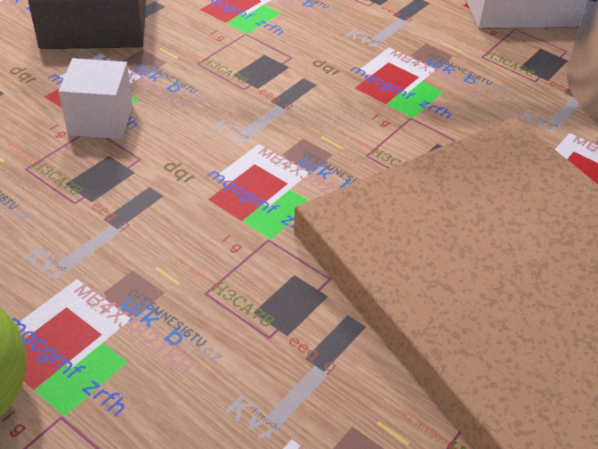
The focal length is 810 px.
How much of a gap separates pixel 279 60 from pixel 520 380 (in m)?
0.334

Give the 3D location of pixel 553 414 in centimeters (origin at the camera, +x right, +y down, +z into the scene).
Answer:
(12.6, 9.4, 39.8)

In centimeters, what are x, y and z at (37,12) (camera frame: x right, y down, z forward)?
(-19.4, -15.8, 60.8)

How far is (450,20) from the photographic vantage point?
68.9cm

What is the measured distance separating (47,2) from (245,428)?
36.5cm

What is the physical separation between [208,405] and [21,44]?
360mm

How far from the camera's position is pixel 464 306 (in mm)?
444

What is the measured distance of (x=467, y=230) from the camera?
1.588ft

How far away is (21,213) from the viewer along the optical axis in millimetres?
511

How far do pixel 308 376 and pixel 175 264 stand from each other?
0.362ft

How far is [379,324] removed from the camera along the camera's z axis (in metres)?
0.451

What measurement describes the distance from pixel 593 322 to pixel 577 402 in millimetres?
55

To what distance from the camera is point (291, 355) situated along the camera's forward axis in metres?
0.445

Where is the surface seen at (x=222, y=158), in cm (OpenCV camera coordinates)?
(-5.3, -4.5, 55.5)

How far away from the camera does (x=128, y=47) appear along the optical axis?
2.099 feet

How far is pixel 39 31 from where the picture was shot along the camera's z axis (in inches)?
24.41

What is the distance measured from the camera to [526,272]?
18.21 inches
